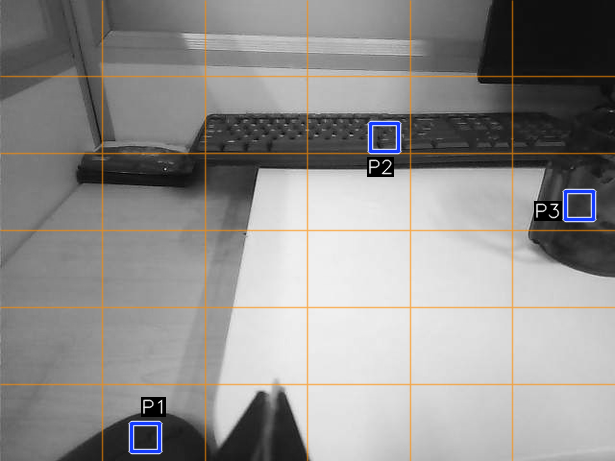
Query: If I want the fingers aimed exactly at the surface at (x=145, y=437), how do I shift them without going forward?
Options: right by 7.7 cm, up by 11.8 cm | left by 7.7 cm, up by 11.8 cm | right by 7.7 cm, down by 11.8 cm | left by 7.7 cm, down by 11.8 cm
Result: left by 7.7 cm, down by 11.8 cm
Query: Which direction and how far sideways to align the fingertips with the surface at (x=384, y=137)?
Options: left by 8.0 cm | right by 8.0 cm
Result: right by 8.0 cm
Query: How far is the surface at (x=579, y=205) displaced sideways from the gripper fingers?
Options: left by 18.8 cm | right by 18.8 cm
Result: right by 18.8 cm
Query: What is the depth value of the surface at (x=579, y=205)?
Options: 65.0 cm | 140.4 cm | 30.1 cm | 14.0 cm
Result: 30.1 cm
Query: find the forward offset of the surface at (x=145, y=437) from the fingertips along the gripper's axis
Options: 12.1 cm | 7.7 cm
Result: 7.7 cm
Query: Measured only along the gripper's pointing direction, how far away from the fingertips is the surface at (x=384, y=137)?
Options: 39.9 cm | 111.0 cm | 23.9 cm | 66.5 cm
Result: 39.9 cm
